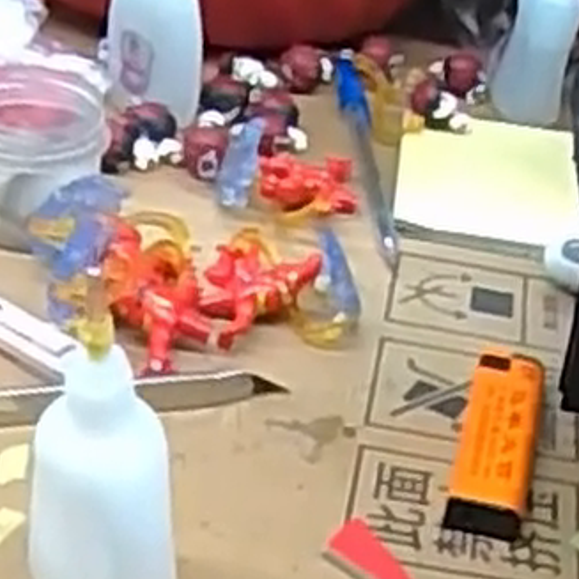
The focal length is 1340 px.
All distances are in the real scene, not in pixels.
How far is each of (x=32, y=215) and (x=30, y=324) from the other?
5.8 cm

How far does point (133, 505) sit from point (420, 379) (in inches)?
6.23

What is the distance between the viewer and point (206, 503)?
391 millimetres

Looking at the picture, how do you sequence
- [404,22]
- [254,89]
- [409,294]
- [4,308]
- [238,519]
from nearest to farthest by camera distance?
[238,519] < [4,308] < [409,294] < [254,89] < [404,22]

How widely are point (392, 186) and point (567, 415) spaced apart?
0.213m

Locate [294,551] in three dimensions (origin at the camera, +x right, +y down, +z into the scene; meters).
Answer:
(0.001, 0.074, 0.376)

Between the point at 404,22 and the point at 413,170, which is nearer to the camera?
the point at 413,170

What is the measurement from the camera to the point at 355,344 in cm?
46.3

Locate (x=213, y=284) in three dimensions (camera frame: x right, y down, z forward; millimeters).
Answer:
(-28, -2, 493)

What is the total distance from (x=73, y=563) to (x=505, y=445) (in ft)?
0.465

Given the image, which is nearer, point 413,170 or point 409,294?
point 409,294

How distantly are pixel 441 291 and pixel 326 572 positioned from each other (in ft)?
0.532

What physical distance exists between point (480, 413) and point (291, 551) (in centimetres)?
8.3

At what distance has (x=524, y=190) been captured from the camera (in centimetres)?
61.7

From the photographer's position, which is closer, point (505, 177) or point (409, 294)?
point (409, 294)

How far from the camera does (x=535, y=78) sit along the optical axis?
24.42 inches

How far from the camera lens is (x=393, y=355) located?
0.465m

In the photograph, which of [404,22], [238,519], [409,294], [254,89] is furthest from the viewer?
[404,22]

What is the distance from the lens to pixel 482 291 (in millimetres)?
505

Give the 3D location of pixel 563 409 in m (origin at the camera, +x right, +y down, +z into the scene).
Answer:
(0.090, 0.039, 0.433)

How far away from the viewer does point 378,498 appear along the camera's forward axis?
1.309 ft

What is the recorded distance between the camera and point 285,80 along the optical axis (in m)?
0.628

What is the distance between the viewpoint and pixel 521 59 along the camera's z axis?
62.8 centimetres
